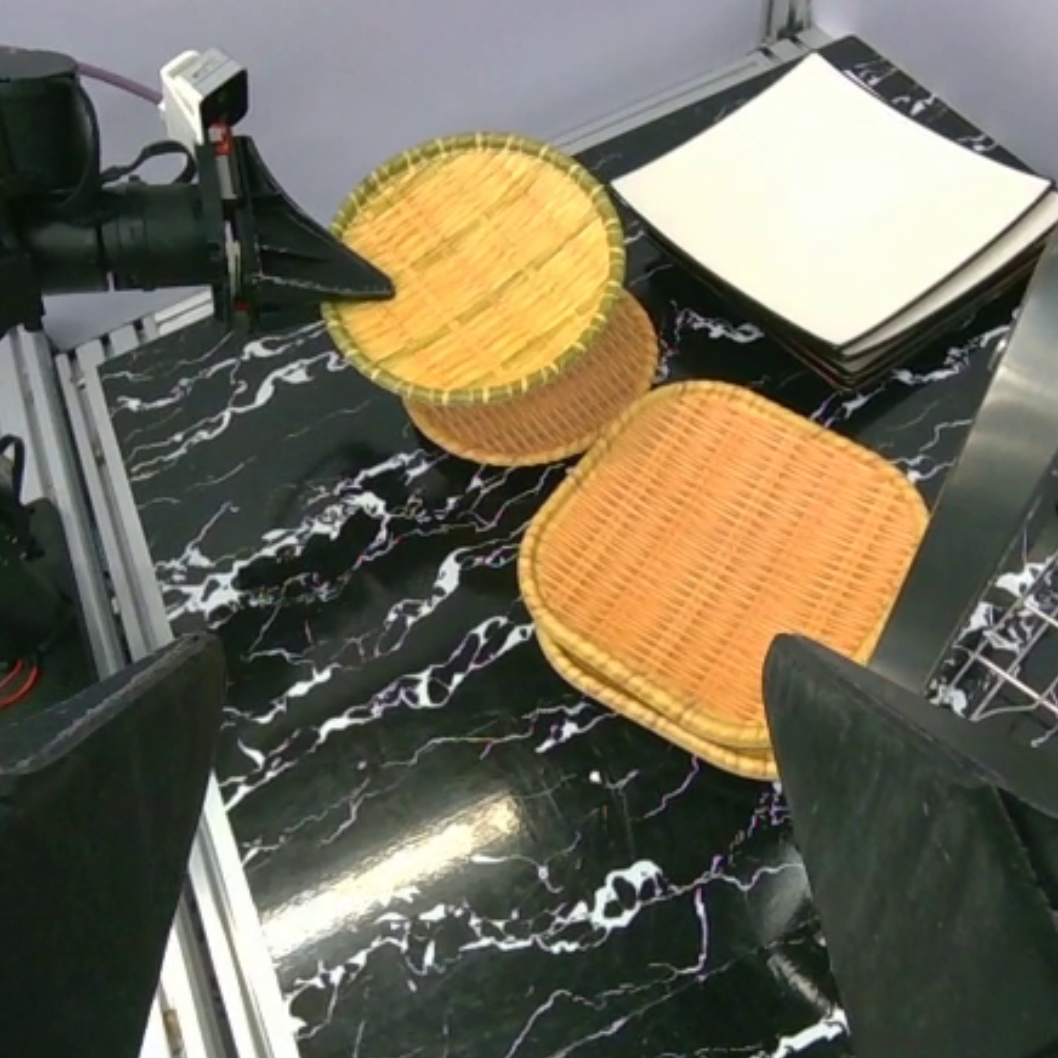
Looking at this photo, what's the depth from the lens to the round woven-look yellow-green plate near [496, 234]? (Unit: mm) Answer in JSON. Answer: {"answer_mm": 576}
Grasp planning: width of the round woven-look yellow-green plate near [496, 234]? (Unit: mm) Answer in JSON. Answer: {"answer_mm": 147}
